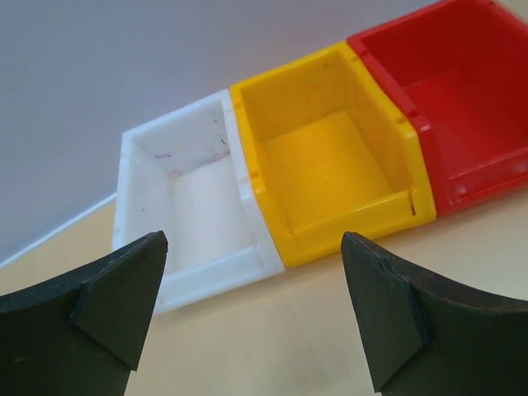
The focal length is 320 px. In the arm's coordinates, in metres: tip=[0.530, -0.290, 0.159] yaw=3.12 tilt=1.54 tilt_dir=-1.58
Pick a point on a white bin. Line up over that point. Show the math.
White bin: pixel (184, 186)
Where the gripper would land: (315, 323)
Offset right in the picture ≈ -0.135 m
Offset up in the picture ≈ 0.163 m
Picture right, in the arm's axes = (cos(yaw), sin(yaw)) = (cos(3.12), sin(3.12)) = (-1.000, 0.022)
Picture up, in the arm's axes = (-sin(yaw), cos(yaw)) = (-0.022, -1.000)
Move = offset right × picture right + offset up × picture up = -0.135 × (-1.000, 0.022) + 0.163 × (-0.022, -1.000) = (0.131, -0.166) m
New position = tip + move = (0.530, -0.290) + (0.131, -0.166) = (0.661, -0.456) m
Distance to move = √(0.131² + (-0.166)²) = 0.211 m
Lined up already (within 0.02 m)? 0.211 ≥ 0.02, so no
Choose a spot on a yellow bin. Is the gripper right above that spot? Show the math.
Yellow bin: pixel (336, 167)
Where the gripper would land: (315, 323)
Offset right in the picture ≈ 0.037 m
Offset up in the picture ≈ 0.145 m
Picture right, in the arm's axes = (cos(yaw), sin(yaw)) = (cos(3.12), sin(3.12)) = (-1.000, 0.022)
Picture up, in the arm's axes = (-sin(yaw), cos(yaw)) = (-0.022, -1.000)
Move = offset right × picture right + offset up × picture up = 0.037 × (-1.000, 0.022) + 0.145 × (-0.022, -1.000) = (-0.040, -0.144) m
New position = tip + move = (0.530, -0.290) + (-0.040, -0.144) = (0.490, -0.434) m
Distance to move = √((-0.040)² + (-0.144)²) = 0.149 m
Lined up (within 0.02 m)? 0.149 ≥ 0.02, so no
